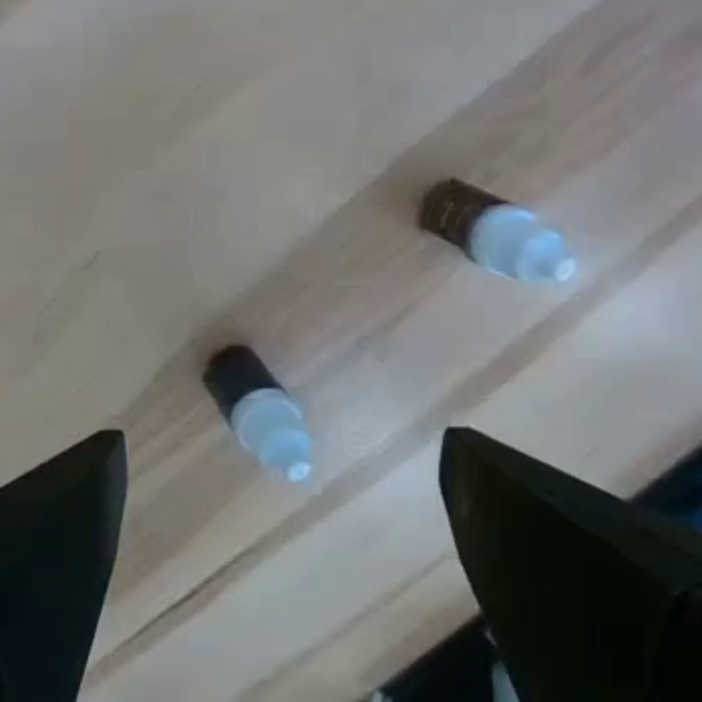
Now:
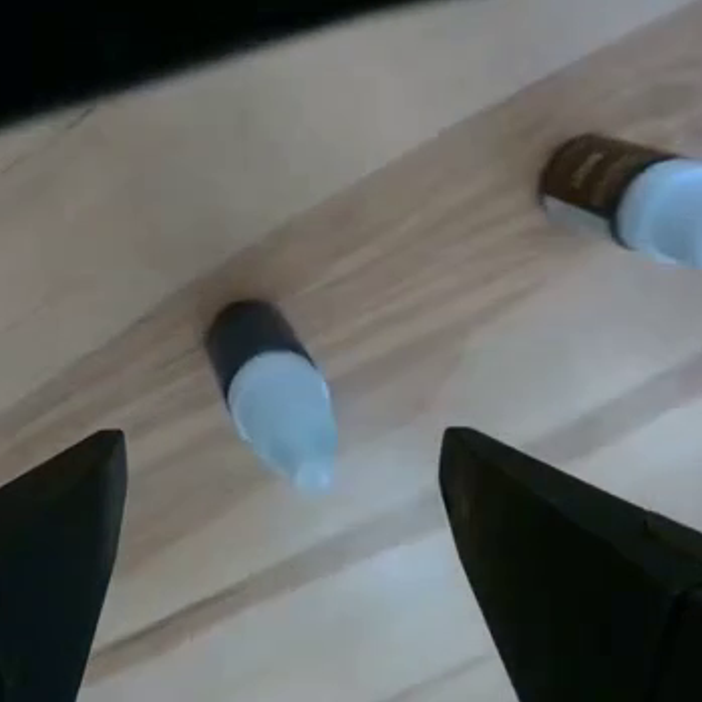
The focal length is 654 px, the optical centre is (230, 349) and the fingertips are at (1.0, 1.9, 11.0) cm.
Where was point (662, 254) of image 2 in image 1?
[498, 271]
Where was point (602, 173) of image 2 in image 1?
[455, 218]
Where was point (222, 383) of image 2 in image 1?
[223, 410]
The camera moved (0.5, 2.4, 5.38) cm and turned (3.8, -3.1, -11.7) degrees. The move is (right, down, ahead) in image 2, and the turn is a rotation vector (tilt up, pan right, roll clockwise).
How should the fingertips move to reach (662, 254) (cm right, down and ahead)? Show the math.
Match in image 1: (498, 271)
Lens distortion: small
With the camera's turn undone = (498, 271) rotated by (-3.8, 3.1, 11.7) degrees = (545, 374)
Parallax in y = 374 - 254 = 120 px
Pixels from centre = 374 - 349 = 25 px
Depth = (focal length * move down - pixels from centre * move ahead) / parallax = (654 * 2.4 - 25 * 5.38) / 120 = (1569.6 - 134.5) / 120 = 1435.1 / 120 = 12.0 cm
Right of the camera = (x - centre x) * depth / focal length = (662 - 230) * 12.0 / 654 = 7.9 cm
Down from the camera = (y - centre y) * depth / focal length = (254 - 349) * 12.0 / 654 = -1.7 cm
From the fingertips = (right, down, depth) - fingertips = (7.9, -1.7, 12.0) - (1.0, 1.9, 11.0) = (6.9, -3.6, 1.0) cm
Would the fingertips close on that exact spot? no
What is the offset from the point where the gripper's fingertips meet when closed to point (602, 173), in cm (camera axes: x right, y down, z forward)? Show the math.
Match in image 1: (455, 218)
Lens distortion: small
With the camera's turn undone = (455, 218) rotated by (-3.8, 3.1, 11.7) degrees = (511, 312)
Parallax in y = 312 - 173 = 139 px
Pixels from centre = 312 - 349 = -37 px
Depth = (focal length * move down - pixels from centre * move ahead) / parallax = (654 * 2.4 - (-37) * 5.38) / 139 = (1569.6 - (-199.06)) / 139 = 1768.66 / 139 = 12.7 cm
Right of the camera = (x - centre x) * depth / focal length = (602 - 230) * 12.7 / 654 = 7.2 cm
Down from the camera = (y - centre y) * depth / focal length = (173 - 349) * 12.7 / 654 = -3.4 cm
From the fingertips = (right, down, depth) - fingertips = (7.2, -3.4, 12.7) - (1.0, 1.9, 11.0) = (6.2, -5.3, 1.7) cm
Would the fingertips close on that exact spot? no
